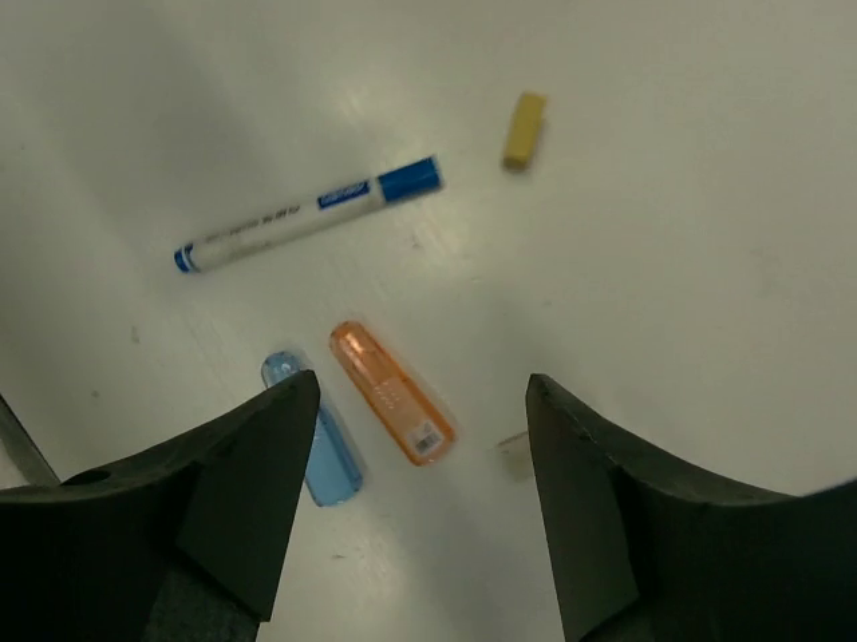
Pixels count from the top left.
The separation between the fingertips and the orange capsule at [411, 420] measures 12.6 cm.
